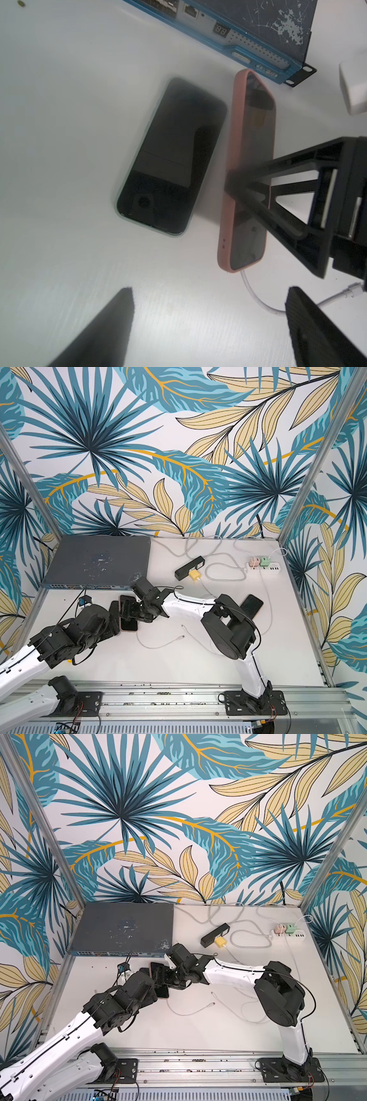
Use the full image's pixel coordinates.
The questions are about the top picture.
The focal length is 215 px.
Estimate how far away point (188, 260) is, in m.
0.219
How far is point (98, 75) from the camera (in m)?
0.215
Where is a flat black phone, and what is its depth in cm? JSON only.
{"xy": [171, 159], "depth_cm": 21.7}
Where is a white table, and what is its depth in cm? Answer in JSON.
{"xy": [35, 116], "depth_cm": 19.3}
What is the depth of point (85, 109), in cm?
20.7
